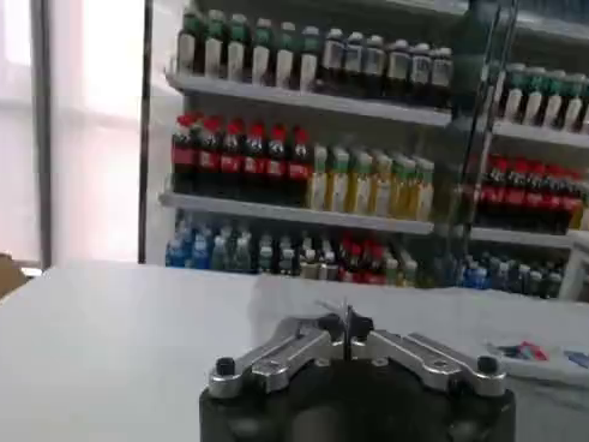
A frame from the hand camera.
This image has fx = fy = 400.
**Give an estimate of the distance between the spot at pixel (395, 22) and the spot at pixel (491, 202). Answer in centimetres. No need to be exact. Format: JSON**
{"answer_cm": 72}

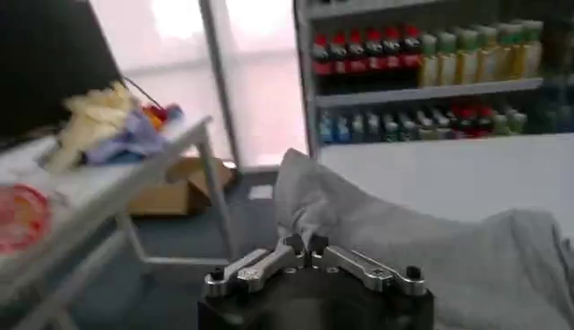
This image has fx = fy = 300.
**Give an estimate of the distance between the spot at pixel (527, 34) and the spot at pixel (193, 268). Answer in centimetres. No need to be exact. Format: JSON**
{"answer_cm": 172}

